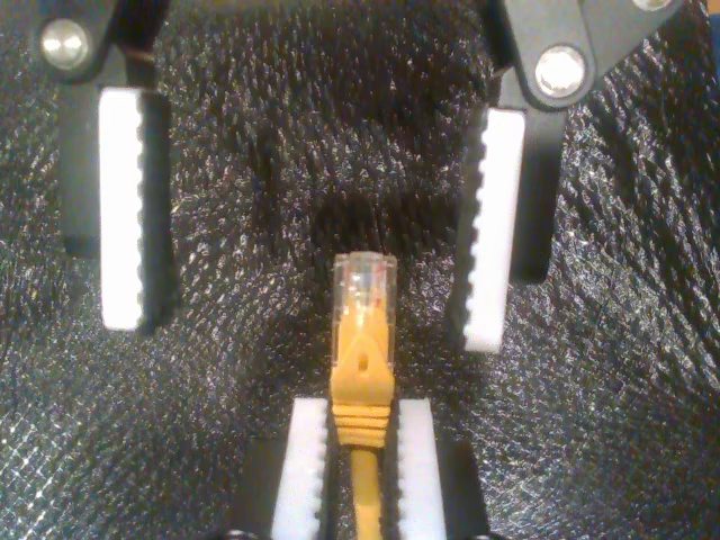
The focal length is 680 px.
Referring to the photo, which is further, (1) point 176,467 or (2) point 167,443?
(2) point 167,443

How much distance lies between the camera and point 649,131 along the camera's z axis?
1.342ft

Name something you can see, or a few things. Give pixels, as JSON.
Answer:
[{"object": "clear plug", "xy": [362, 293]}]

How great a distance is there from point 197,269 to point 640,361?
0.26m

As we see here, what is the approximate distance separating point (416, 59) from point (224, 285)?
7.05 inches

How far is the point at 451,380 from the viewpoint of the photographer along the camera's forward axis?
39.2cm

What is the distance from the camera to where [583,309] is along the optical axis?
0.40m

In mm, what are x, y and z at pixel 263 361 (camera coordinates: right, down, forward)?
(-60, 55, 396)

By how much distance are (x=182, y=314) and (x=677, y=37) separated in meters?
0.34

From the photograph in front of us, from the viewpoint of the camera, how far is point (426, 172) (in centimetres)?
40.7

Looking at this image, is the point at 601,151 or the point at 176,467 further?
the point at 601,151

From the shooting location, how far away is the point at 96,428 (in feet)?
1.29

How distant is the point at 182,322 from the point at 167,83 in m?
0.15

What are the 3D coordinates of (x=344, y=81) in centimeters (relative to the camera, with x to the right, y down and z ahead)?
(-1.4, -11.3, 41.8)

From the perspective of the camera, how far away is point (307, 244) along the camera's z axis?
1.324 feet

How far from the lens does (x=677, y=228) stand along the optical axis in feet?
1.32

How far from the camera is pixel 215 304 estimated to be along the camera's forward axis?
0.40 meters
